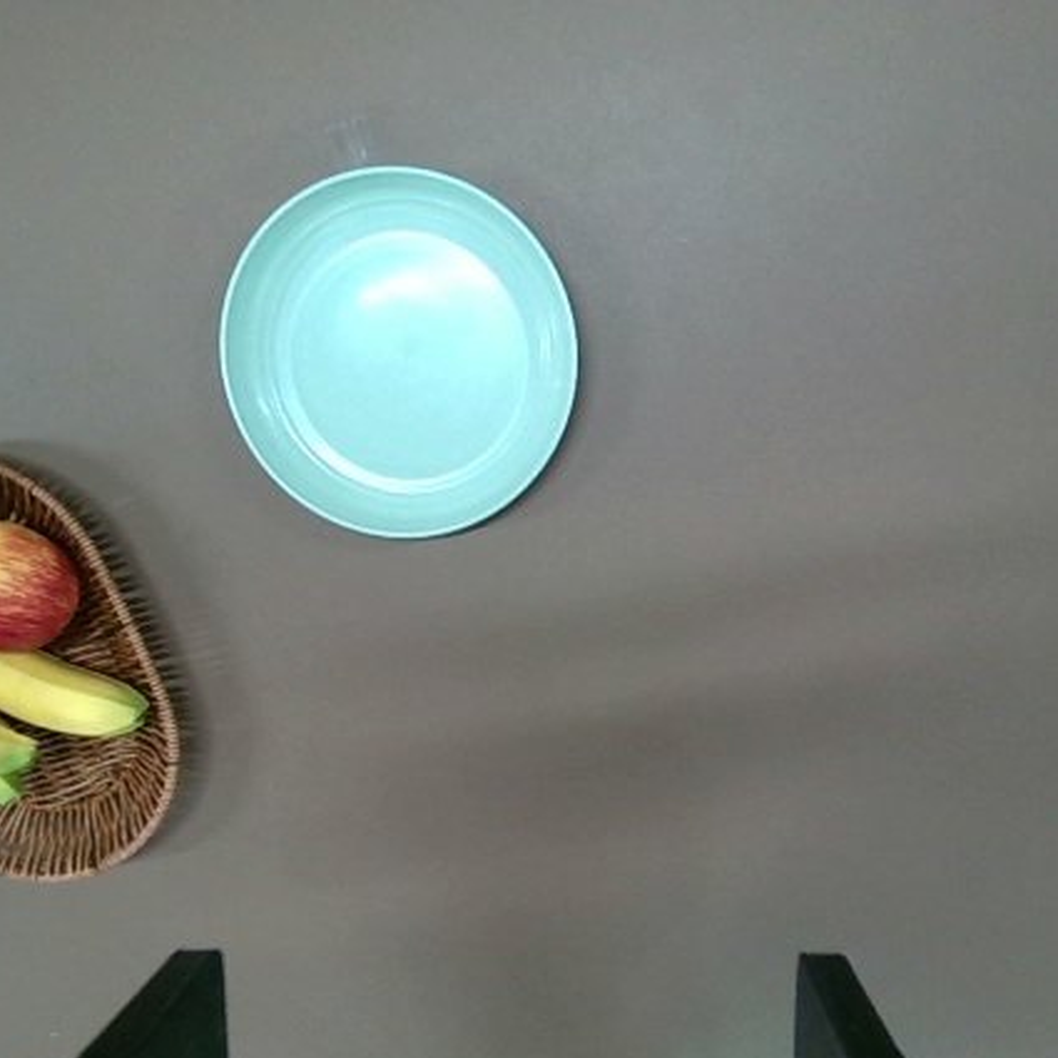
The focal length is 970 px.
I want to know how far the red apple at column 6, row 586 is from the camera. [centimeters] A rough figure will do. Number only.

53

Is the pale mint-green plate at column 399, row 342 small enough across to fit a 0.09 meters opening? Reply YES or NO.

NO

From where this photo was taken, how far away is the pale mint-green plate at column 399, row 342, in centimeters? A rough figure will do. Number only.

54

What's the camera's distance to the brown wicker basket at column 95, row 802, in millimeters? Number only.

622

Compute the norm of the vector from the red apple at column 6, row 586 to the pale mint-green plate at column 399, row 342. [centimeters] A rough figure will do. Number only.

25

